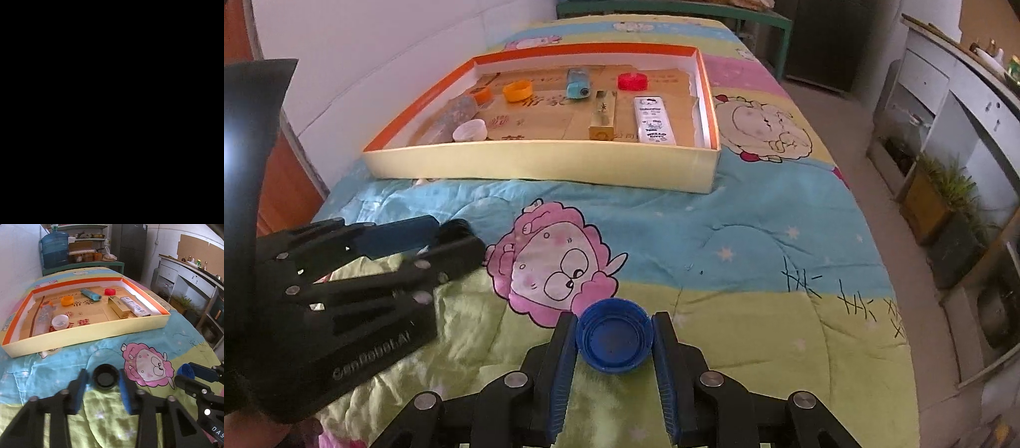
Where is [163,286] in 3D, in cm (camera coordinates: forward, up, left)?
(131.0, 74.1, -76.2)

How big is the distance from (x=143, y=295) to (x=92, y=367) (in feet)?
0.70

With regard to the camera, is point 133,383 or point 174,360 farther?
point 174,360

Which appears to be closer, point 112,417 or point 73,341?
point 112,417

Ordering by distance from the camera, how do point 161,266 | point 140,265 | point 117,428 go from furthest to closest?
point 140,265
point 161,266
point 117,428

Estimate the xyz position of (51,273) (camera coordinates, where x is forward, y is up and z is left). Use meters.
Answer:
(0.753, 0.609, 0.549)

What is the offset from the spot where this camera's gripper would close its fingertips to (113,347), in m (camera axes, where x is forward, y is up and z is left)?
(0.026, 0.029, -0.013)

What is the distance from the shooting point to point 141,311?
0.683ft

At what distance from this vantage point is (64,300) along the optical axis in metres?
0.21

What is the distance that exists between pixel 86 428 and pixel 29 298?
320 millimetres

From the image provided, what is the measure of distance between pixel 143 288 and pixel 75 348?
0.34 m

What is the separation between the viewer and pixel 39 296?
0.26 meters

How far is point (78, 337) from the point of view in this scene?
14.1 centimetres

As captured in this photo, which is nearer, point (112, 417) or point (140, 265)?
point (112, 417)

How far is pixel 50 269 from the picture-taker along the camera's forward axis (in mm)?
694

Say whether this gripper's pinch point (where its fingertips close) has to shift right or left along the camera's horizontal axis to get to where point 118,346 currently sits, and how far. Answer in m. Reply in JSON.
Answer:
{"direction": "right", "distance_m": 0.020}

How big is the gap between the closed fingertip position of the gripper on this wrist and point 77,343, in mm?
56

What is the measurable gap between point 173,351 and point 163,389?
75mm

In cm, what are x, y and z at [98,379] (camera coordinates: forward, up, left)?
(11.5, -5.0, 1.5)

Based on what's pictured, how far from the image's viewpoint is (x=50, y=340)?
126 millimetres

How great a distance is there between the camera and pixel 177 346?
0.555 feet

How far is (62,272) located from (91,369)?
0.67 m

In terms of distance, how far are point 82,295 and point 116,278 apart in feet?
0.45

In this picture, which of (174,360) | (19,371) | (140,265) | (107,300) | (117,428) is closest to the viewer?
(117,428)

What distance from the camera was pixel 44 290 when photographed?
253 millimetres

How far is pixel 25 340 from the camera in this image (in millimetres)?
106

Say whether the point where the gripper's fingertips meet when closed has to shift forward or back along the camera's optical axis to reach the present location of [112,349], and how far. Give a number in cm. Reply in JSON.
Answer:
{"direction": "forward", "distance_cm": 2.3}
